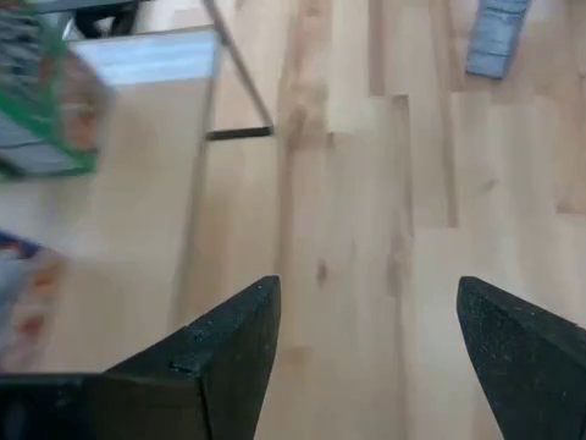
Operator: Of the two upright gridlines in a rule-of-thirds overlay, which one, left or right, is closer to the green cereal box at pixel (22, 92)?
1) left
2) right
Robot: 1
Operator: Suppose the planner flips the frame vertically. Which side, left or right, holds the green cereal box at pixel (22, 92)?
1) right
2) left
Robot: 2
